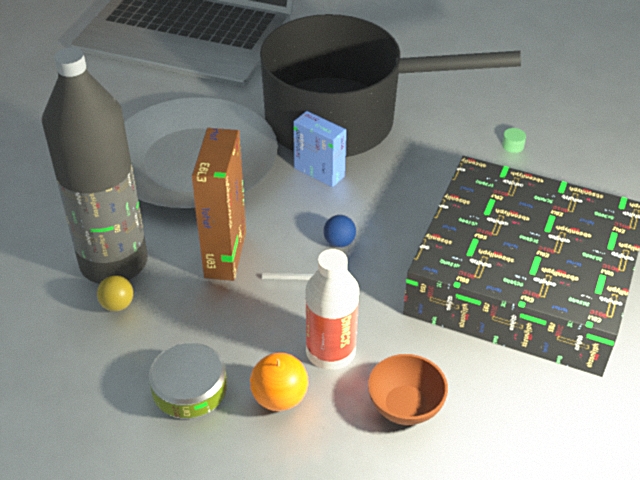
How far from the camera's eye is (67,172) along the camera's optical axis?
105.6 cm

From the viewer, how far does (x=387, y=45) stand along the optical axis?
138.9 cm

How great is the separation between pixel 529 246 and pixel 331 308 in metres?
0.269

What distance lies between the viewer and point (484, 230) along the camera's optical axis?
3.754 feet

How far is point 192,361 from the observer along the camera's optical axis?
1.057 metres

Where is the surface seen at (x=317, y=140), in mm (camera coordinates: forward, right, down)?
(1273, -3, -134)

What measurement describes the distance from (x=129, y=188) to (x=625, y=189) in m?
0.680

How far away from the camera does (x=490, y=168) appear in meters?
1.225

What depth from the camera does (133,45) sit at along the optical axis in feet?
5.030

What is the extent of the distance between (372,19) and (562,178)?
1.567 feet

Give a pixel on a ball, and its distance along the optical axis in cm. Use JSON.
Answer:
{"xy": [115, 293], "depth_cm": 112.4}

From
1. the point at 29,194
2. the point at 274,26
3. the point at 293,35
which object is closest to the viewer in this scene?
the point at 29,194

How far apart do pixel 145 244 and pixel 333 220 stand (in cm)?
24.1

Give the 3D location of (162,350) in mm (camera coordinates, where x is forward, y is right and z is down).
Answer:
(1111, -185, 130)

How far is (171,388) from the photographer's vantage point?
103.1 cm

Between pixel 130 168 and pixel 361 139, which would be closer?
pixel 130 168

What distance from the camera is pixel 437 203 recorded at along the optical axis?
4.238 feet

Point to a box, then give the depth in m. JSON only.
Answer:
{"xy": [319, 148], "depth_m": 1.281}
